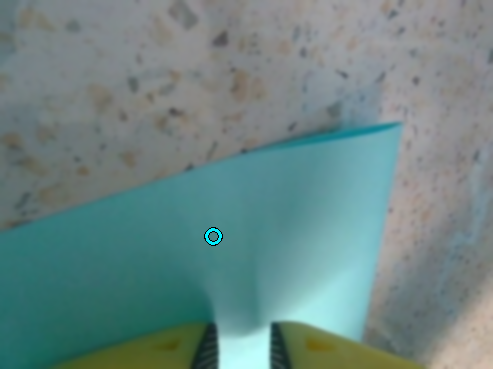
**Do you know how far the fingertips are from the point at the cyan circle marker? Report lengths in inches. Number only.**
1.0

